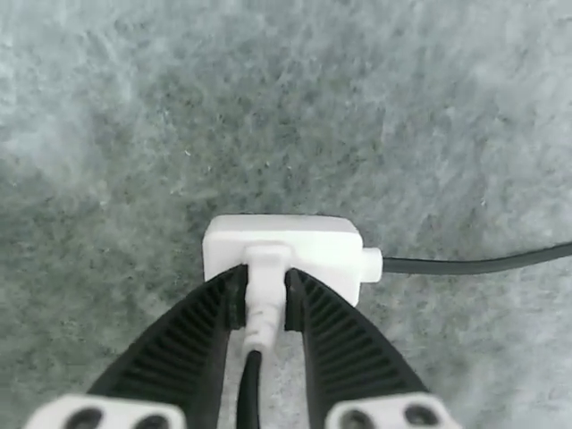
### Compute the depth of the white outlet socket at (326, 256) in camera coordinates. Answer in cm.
12.7 centimetres

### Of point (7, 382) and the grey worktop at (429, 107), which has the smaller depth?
the grey worktop at (429, 107)

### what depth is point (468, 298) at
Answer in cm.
14.0 centimetres

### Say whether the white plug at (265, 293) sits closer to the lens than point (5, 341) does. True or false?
true

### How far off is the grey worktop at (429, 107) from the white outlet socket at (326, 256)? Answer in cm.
5.4 centimetres

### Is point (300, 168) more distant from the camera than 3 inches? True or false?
true

